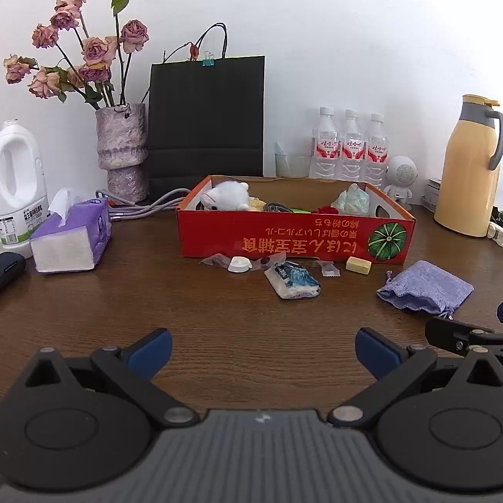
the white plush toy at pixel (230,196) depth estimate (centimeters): 35.3
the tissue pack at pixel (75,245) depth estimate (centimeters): 32.6
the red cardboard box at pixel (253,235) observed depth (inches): 14.6
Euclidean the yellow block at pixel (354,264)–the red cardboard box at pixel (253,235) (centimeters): 13.7
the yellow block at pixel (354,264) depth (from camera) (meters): 0.366
